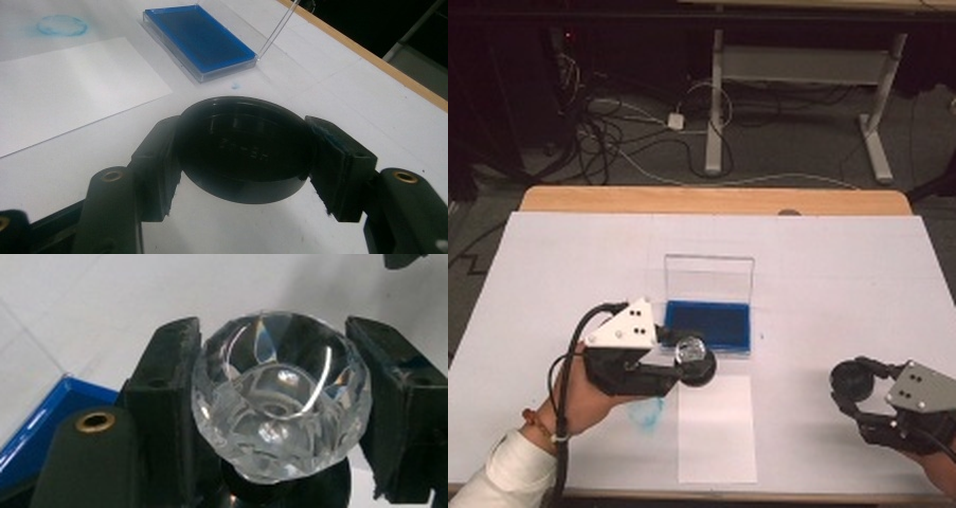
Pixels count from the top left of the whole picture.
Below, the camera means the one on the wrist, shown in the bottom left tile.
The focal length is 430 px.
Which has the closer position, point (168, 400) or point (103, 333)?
point (168, 400)

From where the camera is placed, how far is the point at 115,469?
66 mm

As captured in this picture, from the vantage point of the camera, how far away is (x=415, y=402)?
2.98 inches

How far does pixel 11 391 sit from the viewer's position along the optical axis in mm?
304

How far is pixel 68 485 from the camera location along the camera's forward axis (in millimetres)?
63

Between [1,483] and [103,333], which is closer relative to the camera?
[1,483]

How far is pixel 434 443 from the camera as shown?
79mm

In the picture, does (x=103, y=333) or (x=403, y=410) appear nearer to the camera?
(x=403, y=410)

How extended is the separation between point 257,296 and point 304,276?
0.163 feet

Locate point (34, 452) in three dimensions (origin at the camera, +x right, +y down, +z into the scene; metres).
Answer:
(-0.108, 0.041, 0.252)

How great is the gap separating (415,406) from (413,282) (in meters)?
0.327

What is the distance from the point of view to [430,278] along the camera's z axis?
364mm

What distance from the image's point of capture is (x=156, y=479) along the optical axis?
8.4 centimetres

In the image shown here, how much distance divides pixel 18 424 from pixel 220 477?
0.721ft

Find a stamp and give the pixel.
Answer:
[281, 391]

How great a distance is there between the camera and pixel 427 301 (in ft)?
1.127

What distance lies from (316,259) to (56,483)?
367mm

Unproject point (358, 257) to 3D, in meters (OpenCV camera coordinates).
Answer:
(0.125, -0.115, 0.390)
